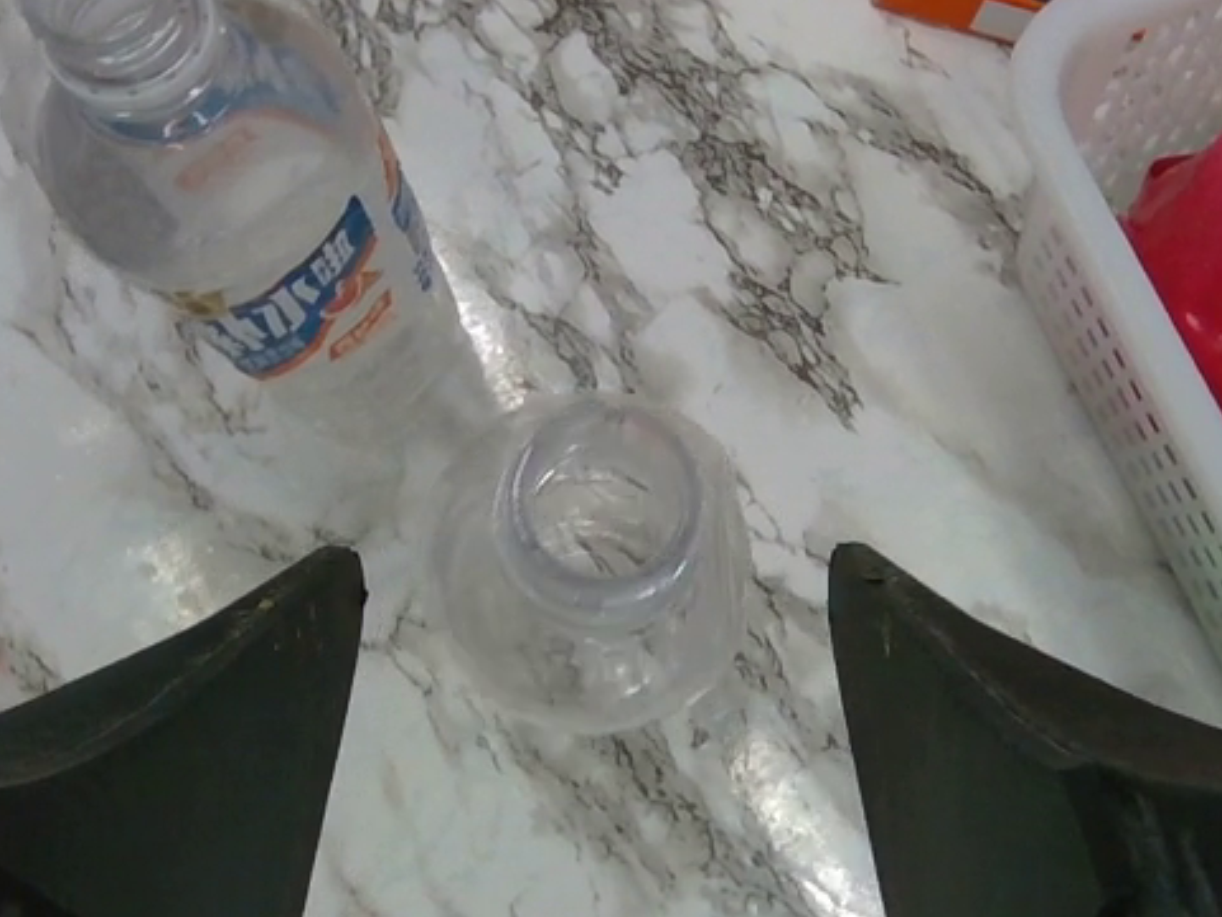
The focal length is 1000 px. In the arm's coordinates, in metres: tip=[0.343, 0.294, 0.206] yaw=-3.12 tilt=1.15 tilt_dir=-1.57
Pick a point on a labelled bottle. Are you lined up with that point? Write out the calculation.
Labelled bottle: pixel (209, 148)
Where the gripper would land if lowered vertically: (591, 657)
Gap right in the image: about -0.072 m
Gap up in the image: about 0.084 m
Image right, in the arm's axes = (cos(yaw), sin(yaw)) = (cos(-3.12), sin(-3.12)) = (-1.000, -0.022)
Image up, in the arm's axes = (-sin(yaw), cos(yaw)) = (0.022, -1.000)
Move = gap right * image right + gap up * image up = -0.072 * (-1.000, -0.022) + 0.084 * (0.022, -1.000) = (0.074, -0.082) m
Target = tip + move = (0.343, 0.294) + (0.074, -0.082) = (0.417, 0.212) m
Distance to move = sqrt(0.074^2 + (-0.082)^2) = 0.110 m
Lined up (within 0.02 m)? 0.110 >= 0.02, so no
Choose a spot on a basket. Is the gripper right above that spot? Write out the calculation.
Basket: pixel (1159, 52)
Where the gripper would land if lowered vertically: (591, 657)
Gap right in the image: about 0.170 m
Gap up in the image: about 0.168 m
Image right, in the arm's axes = (cos(yaw), sin(yaw)) = (cos(-3.12), sin(-3.12)) = (-1.000, -0.022)
Image up, in the arm's axes = (-sin(yaw), cos(yaw)) = (0.022, -1.000)
Move = gap right * image right + gap up * image up = 0.170 * (-1.000, -0.022) + 0.168 * (0.022, -1.000) = (-0.166, -0.172) m
Target = tip + move = (0.343, 0.294) + (-0.166, -0.172) = (0.177, 0.122) m
Distance to move = sqrt((-0.166)^2 + (-0.172)^2) = 0.239 m
Lined up (within 0.02 m)? 0.239 >= 0.02, so no
